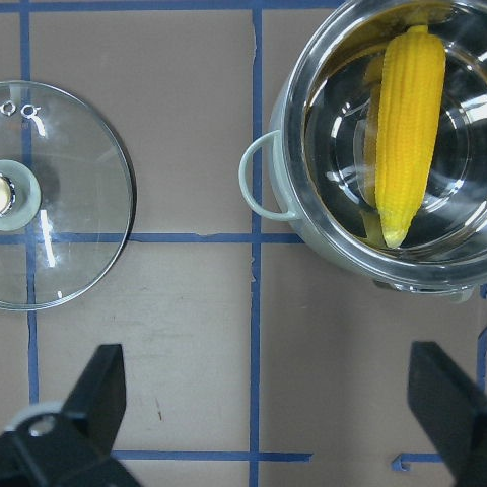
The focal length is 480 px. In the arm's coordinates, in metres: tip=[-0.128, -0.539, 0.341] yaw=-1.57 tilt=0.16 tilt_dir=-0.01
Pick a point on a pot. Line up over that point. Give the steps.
Pot: pixel (479, 227)
Going straight down, the gripper lands at: (250, 265)
Error right in the image ≈ 0.198 m
Error up in the image ≈ 0.038 m
Image right, in the arm's axes = (cos(yaw), sin(yaw)) = (cos(-1.57), sin(-1.57)) = (0.001, -1.000)
Image up, in the arm's axes = (-sin(yaw), cos(yaw)) = (1.000, 0.001)
Move = error right · image right + error up · image up = 0.198 · (0.001, -1.000) + 0.038 · (1.000, 0.001) = (0.038, -0.198) m
Target = tip + move = (-0.128, -0.539) + (0.038, -0.198) = (-0.090, -0.737) m
Length of the move = √(0.038² + (-0.198)²) = 0.202 m
Lined up already (within 0.02 m)? 0.202 ≥ 0.02, so no
